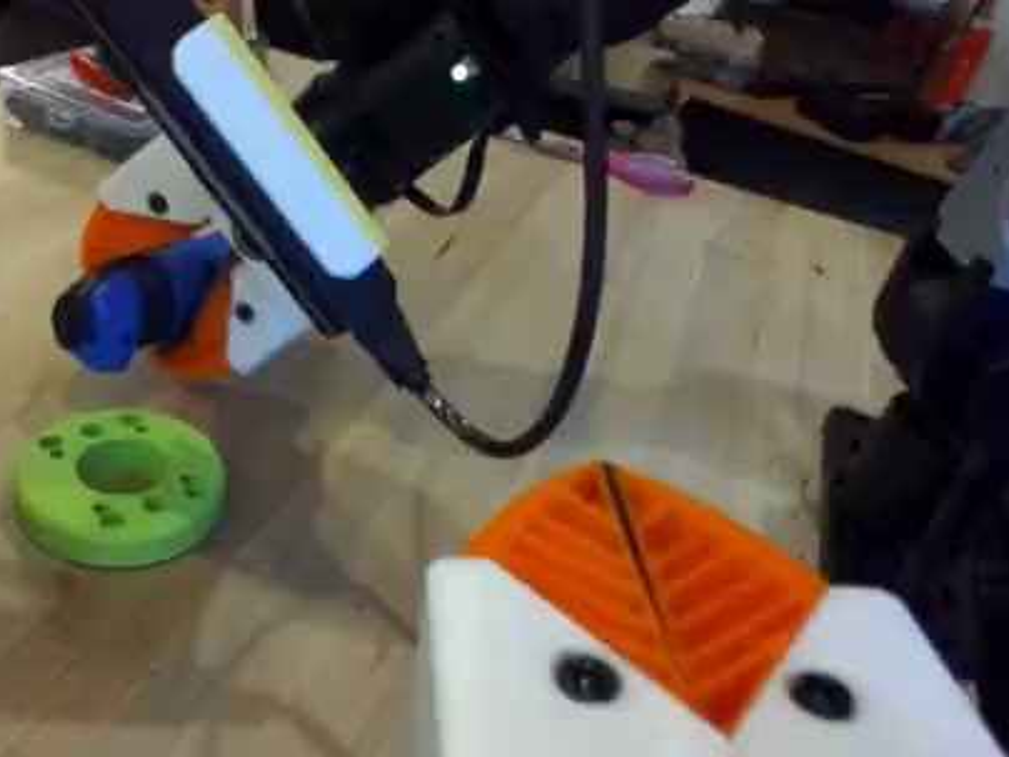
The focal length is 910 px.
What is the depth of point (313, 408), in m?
0.486
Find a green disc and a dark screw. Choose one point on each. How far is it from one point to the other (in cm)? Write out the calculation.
Green disc: at (121, 470), depth ~ 41.1 cm
Dark screw: at (585, 678), depth ~ 11.5 cm
Gap in the image plane ~ 14.5 cm
Depth gap = 41.1 - 11.5 = 29.6 cm
Straight-line distance = sqrt(gap in the image plane**2 + depth gap**2) = sqrt(14.5**2 + 29.6**2) = 33.0 cm
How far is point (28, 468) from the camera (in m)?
0.383
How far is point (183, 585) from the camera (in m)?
0.372
